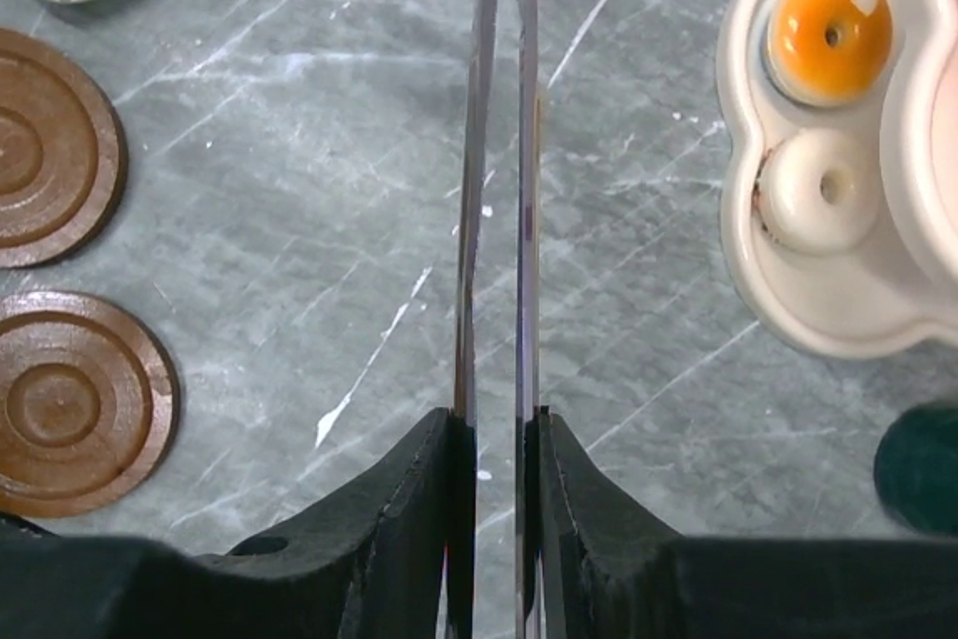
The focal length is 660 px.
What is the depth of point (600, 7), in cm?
35.7
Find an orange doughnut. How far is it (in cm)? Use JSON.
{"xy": [830, 22], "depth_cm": 34.1}
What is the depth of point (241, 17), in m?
0.325
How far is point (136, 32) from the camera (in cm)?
31.7
